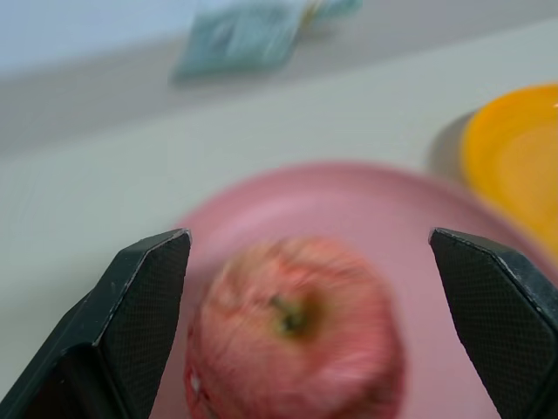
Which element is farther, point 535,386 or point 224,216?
point 224,216

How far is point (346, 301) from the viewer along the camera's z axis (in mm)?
98

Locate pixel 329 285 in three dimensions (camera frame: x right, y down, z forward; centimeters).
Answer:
(1.5, 2.2, 10.2)

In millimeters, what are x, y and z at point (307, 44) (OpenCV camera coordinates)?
(30, -174, 358)

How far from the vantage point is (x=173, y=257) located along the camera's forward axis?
8.8 cm

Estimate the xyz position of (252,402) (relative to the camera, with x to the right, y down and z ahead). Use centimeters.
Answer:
(-0.7, 4.9, 8.7)

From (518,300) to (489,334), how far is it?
0.51 inches

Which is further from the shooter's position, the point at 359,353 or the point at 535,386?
the point at 359,353

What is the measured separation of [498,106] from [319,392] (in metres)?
0.243

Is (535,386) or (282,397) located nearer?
(535,386)

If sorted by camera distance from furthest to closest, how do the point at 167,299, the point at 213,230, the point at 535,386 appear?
the point at 213,230 > the point at 167,299 > the point at 535,386

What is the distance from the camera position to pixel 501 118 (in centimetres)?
24.0

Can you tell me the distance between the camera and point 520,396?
0.065m

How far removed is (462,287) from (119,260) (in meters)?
0.081

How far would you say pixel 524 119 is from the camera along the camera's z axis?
0.795ft

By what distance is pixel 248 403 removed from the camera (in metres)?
0.087

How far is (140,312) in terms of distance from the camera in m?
0.069

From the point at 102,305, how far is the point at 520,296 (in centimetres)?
7.9

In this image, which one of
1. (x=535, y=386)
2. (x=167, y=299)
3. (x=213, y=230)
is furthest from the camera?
(x=213, y=230)

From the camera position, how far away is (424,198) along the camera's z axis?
196 millimetres

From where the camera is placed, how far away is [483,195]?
0.186m

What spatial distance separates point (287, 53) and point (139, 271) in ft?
1.083

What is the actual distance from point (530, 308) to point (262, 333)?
0.061 m
